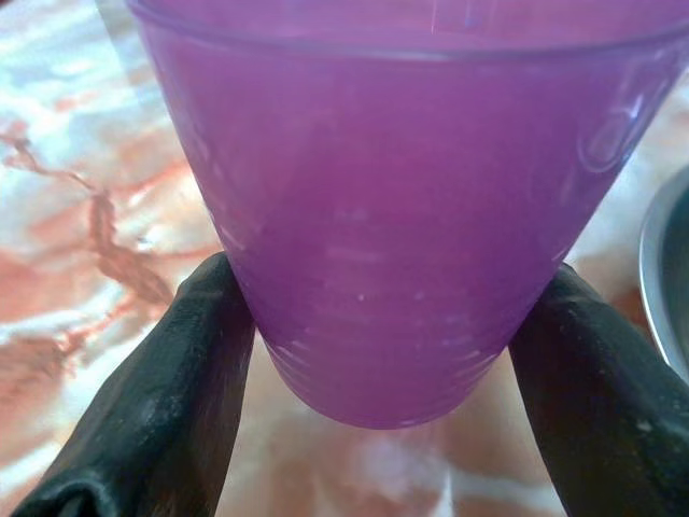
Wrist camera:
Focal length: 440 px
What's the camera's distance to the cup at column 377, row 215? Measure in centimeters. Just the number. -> 5.3
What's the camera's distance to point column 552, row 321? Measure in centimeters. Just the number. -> 7.1
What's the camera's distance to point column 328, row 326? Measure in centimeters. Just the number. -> 6.5
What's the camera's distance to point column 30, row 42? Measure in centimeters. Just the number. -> 37.3
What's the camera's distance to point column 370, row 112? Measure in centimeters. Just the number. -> 4.8
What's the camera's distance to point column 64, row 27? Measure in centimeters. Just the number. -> 39.5
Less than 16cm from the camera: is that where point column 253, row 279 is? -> Yep.
